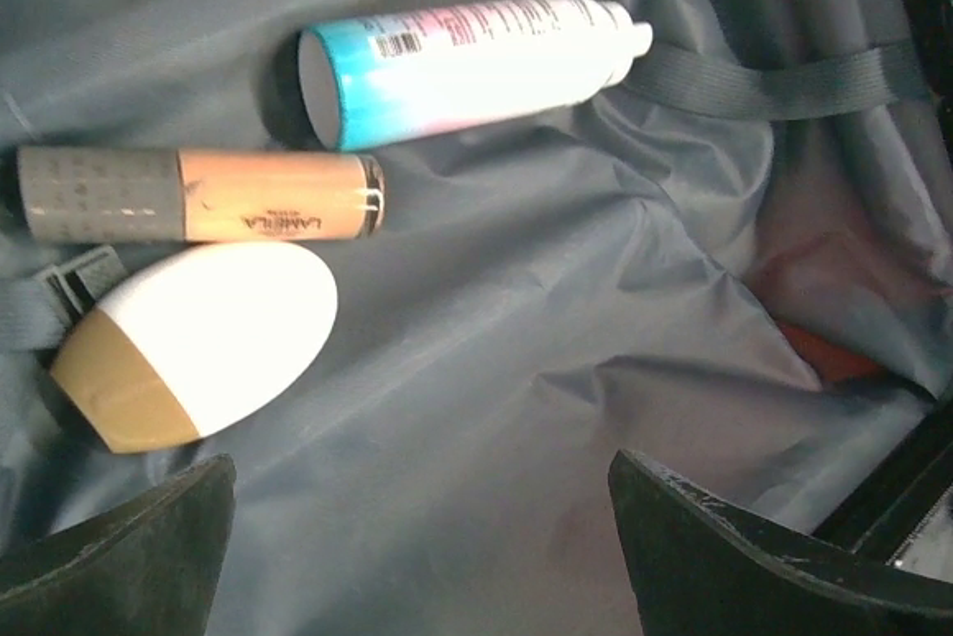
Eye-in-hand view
left or right the grey strap near (x=669, y=76):
right
fingertips to the grey strap near (x=669, y=76) along approach axis:
20.7 cm
